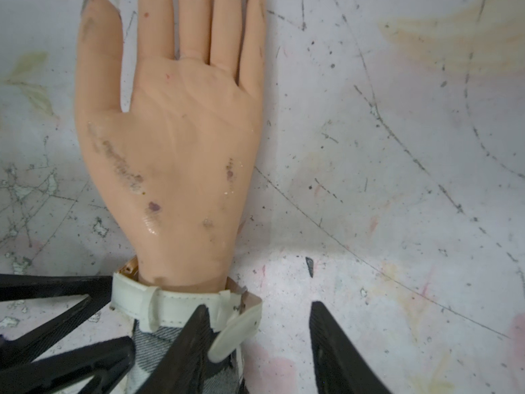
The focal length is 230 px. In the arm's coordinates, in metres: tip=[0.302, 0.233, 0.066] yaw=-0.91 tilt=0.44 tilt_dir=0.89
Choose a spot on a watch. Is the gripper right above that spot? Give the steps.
Watch: pixel (178, 304)
Going straight down, the gripper lands at: (266, 269)
Error right in the image ~ -0.037 m
Error up in the image ~ 0.001 m
Image right, in the arm's axes = (cos(yaw), sin(yaw)) = (cos(-0.91), sin(-0.91)) = (0.614, -0.790)
Image up, in the arm's axes = (-sin(yaw), cos(yaw)) = (0.790, 0.614)
Move = error right * image right + error up * image up = -0.037 * (0.614, -0.790) + 0.001 * (0.790, 0.614) = (-0.022, 0.030) m
Goal = tip + move = (0.302, 0.233) + (-0.022, 0.030) = (0.280, 0.263) m
Distance to move = sqrt((-0.022)**2 + 0.030**2) = 0.037 m
Lined up (within 0.02 m)? 0.037 >= 0.02, so no
